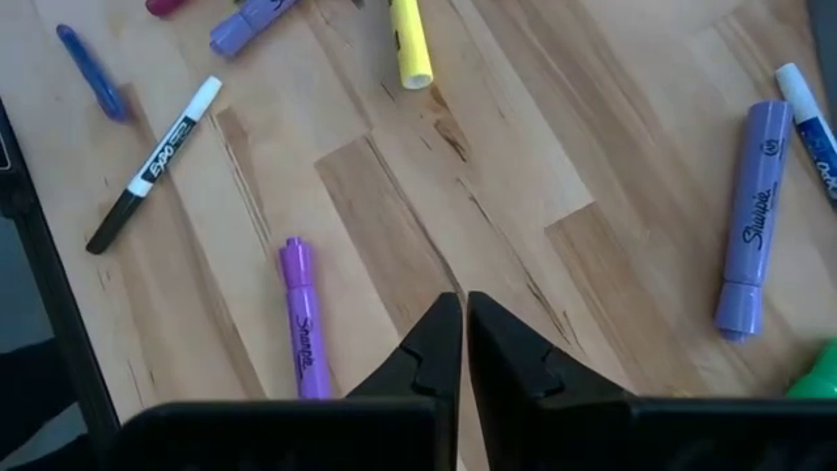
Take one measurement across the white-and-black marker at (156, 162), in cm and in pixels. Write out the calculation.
Physical span ≈ 13.8 cm
Opposite edges: (92, 253), (216, 79)
Apparent span = √((216 - 92)² + (253 - 79)²) = 214 px
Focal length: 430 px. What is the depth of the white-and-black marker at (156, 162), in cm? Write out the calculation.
Depth = focal length · physical span / apparent span = 430 · 13.8 / 214 = 27.7 cm
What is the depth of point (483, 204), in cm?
24.2
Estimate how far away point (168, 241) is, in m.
0.269
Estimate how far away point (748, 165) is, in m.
0.214
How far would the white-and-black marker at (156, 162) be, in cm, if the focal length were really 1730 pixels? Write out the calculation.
Depth = focal length · physical span / apparent span = 1730 · 13.8 / 214 = 111.6 cm
